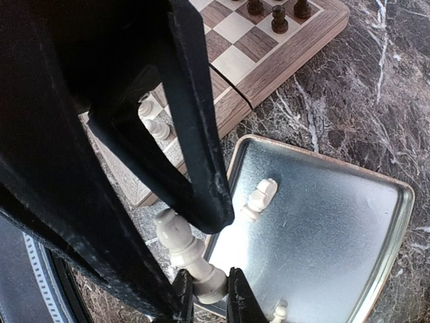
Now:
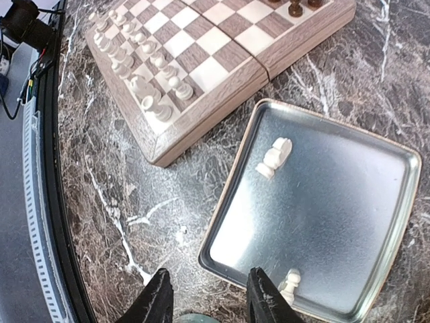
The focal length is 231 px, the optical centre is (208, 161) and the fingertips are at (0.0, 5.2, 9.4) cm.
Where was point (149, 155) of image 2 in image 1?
[132, 198]
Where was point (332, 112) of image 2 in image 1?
[322, 144]
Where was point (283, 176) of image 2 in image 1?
[269, 215]
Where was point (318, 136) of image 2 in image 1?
[306, 173]
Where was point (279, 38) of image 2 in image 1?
[261, 61]
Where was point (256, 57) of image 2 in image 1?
[236, 87]
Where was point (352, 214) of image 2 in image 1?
[339, 250]
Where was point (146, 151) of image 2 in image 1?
[129, 194]
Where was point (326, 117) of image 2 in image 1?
[314, 153]
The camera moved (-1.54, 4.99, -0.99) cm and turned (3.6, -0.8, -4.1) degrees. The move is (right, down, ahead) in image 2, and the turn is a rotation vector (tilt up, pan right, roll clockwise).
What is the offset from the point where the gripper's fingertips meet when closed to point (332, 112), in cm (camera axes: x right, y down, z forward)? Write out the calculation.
Match in image 1: (322, 144)
Lens distortion: too large to triangulate
Depth by eye ≈ 19.4 cm
Right of the camera ≈ 11.8 cm
Down from the camera ≈ -4.7 cm
Offset = (right, down, depth) - fingertips = (11.8, -4.7, 19.4) - (0.0, 5.2, 9.4) = (11.8, -9.9, 10.0) cm
Between the fingers? no
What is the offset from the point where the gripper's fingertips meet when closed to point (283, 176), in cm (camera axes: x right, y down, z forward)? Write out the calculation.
Match in image 1: (269, 215)
Lens distortion: small
Without the rotation = (269, 215) rotated by (-3.6, 0.8, 4.1) degrees = (269, 235)
Disparity in y = 235 - 176 = 59 px
Pixels from centre = 235 - 161 = 74 px
Depth = (focal length × move down - pixels from centre × move ahead) / disparity = (231 × 4.99 - 74 × (-0.99)) / 59 = (1152.69 - (-73.26)) / 59 = 1225.95 / 59 = 20.8 cm
Right of the camera ≈ 7.0 cm
Down from the camera ≈ 1.3 cm
Offset = (right, down, depth) - fingertips = (7.0, 1.3, 20.8) - (0.0, 5.2, 9.4) = (7.0, -3.9, 11.4) cm
Between the fingers? no
